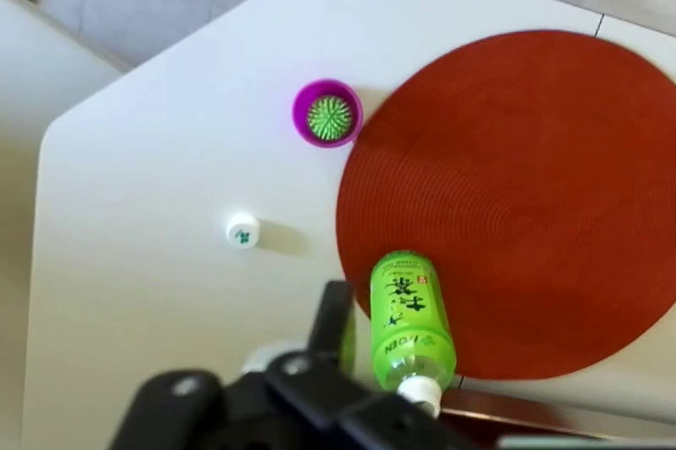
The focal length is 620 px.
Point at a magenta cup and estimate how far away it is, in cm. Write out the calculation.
Location: (299, 113)
Edge pixels: (292, 113), (362, 113)
Span in the image = 362 - 292 = 70 px
True span ≈ 6.0 cm
Distance = focal length × true span / span in the image = 620 × 6.0 / 70 = 53.1 cm
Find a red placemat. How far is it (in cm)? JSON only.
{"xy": [541, 183], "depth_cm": 58.2}
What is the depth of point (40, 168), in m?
0.57
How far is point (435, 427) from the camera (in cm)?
9.1
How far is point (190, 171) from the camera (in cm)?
57.0
